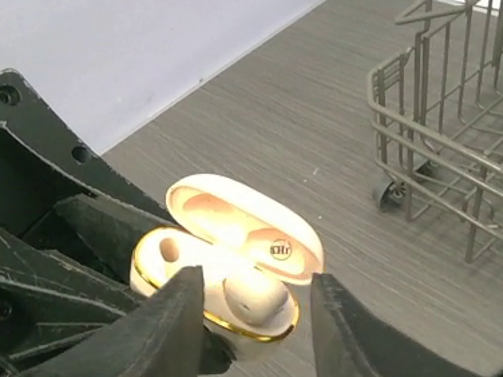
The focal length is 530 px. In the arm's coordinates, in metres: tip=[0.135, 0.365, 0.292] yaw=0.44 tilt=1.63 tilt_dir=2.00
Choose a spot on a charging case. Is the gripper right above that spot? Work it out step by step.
Charging case: pixel (230, 254)
Spot straight below the gripper: (254, 287)
Gap right in the picture ≈ -0.008 m
Gap up in the picture ≈ 0.014 m
Picture right, in the arm's axes = (cos(yaw), sin(yaw)) = (cos(0.44), sin(0.44)) = (0.905, 0.426)
Picture up, in the arm's axes = (-sin(yaw), cos(yaw)) = (-0.426, 0.905)
Move = gap right · picture right + gap up · picture up = -0.008 · (0.905, 0.426) + 0.014 · (-0.426, 0.905) = (-0.013, 0.009) m
New position = tip + move = (0.135, 0.365) + (-0.013, 0.009) = (0.122, 0.374) m
Distance to move = √((-0.013)² + 0.009²) = 0.016 m
Lined up (within 0.02 m)? 0.016 < 0.02, so yes
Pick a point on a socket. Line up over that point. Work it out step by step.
Socket: pixel (166, 252)
Spot straight below the gripper: (254, 287)
Gap right in the picture ≈ -0.027 m
Gap up in the picture ≈ 0.016 m
Picture right, in the arm's axes = (cos(yaw), sin(yaw)) = (cos(0.44), sin(0.44)) = (0.905, 0.426)
Picture up, in the arm's axes = (-sin(yaw), cos(yaw)) = (-0.426, 0.905)
Move = gap right · picture right + gap up · picture up = -0.027 · (0.905, 0.426) + 0.016 · (-0.426, 0.905) = (-0.031, 0.003) m
New position = tip + move = (0.135, 0.365) + (-0.031, 0.003) = (0.104, 0.368) m
Distance to move = √((-0.031)² + 0.003²) = 0.031 m
Already lined up (within 0.02 m)? 0.031 ≥ 0.02, so no
